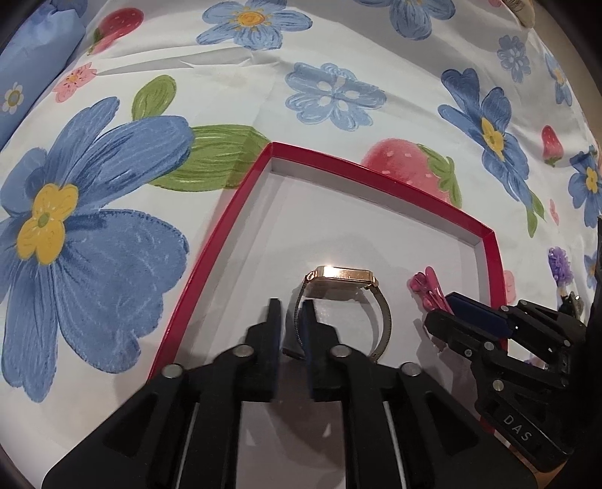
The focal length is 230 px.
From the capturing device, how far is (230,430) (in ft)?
0.145

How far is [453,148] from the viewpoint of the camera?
0.207 meters

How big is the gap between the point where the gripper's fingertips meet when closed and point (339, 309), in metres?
0.029

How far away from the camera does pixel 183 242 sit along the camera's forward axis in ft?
0.424

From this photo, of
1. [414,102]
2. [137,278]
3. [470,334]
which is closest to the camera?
[470,334]

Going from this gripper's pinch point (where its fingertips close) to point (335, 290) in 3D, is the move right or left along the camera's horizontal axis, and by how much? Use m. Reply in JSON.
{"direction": "right", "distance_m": 0.028}

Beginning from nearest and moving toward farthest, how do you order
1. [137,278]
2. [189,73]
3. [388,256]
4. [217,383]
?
[217,383]
[137,278]
[388,256]
[189,73]

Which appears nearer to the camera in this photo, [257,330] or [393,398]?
[393,398]

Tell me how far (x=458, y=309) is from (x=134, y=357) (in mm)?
203

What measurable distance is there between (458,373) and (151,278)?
21.5 cm

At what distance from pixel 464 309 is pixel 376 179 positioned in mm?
114

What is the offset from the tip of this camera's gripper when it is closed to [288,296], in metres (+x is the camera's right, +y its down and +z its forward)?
(-0.001, -0.007, 0.000)

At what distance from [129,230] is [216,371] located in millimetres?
108

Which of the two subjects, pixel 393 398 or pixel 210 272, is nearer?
pixel 393 398

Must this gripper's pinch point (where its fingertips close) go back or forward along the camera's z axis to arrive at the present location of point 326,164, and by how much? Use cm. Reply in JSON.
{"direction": "forward", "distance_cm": 3.2}

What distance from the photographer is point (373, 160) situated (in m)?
0.190

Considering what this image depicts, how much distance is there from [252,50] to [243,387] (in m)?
0.300

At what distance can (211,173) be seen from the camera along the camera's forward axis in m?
0.152

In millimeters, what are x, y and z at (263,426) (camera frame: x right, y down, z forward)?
(-14, 95, 96)

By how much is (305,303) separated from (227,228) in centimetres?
6.1

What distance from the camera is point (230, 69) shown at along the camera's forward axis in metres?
0.192

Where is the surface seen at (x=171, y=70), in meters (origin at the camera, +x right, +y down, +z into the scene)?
(-0.134, -0.200, 0.179)

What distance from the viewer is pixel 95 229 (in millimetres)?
117

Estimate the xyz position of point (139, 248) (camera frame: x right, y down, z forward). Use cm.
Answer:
(-9.1, 0.0, 12.0)

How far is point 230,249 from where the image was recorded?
135 mm

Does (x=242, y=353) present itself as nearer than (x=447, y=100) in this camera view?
Yes

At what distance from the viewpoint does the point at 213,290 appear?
4.86 inches
